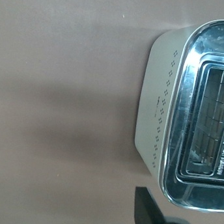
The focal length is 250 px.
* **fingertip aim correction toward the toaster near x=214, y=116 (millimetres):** 193 right; 19 up
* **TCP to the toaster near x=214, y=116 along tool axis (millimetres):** 173
